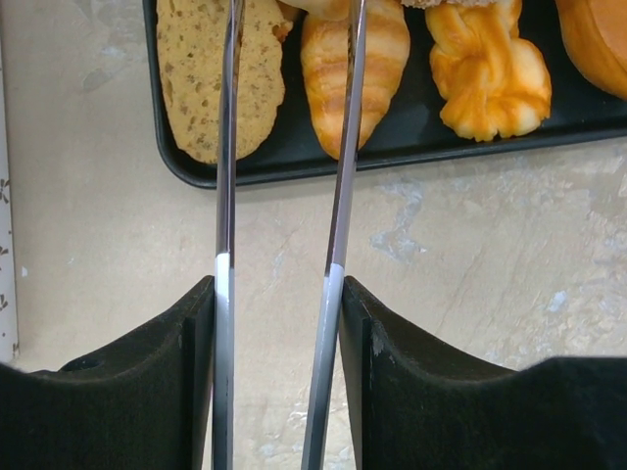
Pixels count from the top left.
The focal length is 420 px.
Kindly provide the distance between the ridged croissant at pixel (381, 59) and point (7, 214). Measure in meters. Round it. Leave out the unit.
0.28
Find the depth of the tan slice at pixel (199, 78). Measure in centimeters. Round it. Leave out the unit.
26
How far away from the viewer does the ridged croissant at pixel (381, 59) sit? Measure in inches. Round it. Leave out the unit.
10
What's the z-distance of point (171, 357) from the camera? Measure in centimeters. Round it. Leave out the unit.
8
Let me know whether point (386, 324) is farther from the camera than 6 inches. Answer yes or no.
No.
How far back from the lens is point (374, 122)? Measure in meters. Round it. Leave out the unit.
0.27
